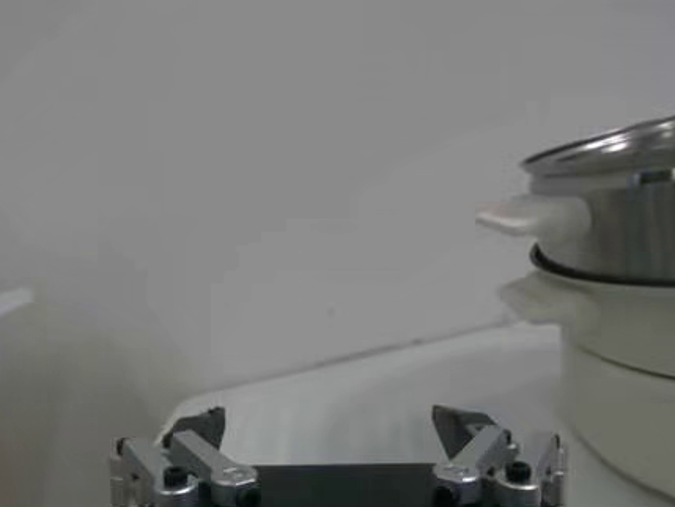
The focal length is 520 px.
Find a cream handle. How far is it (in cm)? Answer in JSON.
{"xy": [545, 218], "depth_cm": 31.1}
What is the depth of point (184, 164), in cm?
64.6
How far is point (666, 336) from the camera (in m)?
0.281
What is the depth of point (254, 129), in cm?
63.2
